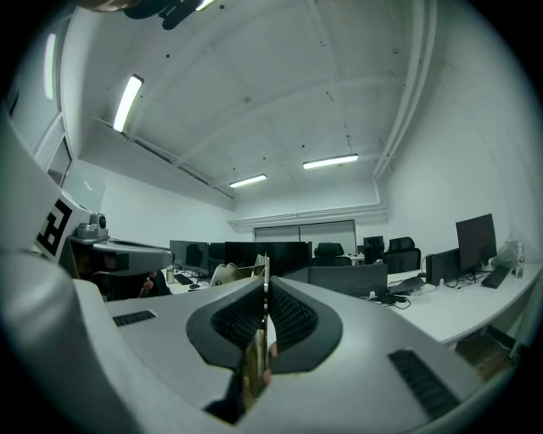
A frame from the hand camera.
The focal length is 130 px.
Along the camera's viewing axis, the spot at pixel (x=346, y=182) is 3.5 meters out.
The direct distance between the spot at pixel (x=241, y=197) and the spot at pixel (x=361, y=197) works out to 4.5 meters.
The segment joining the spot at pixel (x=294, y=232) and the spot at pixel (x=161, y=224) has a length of 4.1 meters.
